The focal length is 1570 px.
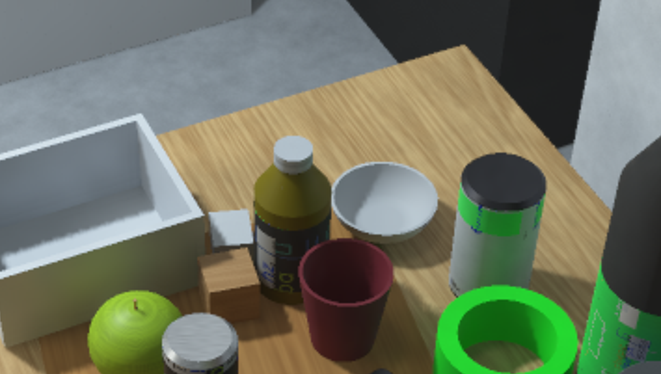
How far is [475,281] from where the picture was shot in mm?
1275

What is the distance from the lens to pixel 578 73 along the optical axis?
2566 mm

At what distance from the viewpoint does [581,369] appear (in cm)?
118.4

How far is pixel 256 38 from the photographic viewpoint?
287.2cm

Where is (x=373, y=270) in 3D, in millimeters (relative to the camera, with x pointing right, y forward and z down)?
(34, 1248, 66)

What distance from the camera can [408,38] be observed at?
2751mm

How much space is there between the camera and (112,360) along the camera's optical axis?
3.873 ft

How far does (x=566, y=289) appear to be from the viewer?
51.97 inches

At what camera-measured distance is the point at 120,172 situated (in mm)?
1371

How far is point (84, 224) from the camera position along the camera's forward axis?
135.5 cm

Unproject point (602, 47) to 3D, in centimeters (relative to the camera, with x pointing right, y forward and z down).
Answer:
(27.7, 164.8, -14.2)

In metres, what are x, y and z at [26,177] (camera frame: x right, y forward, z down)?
(-0.257, 1.326, -0.008)
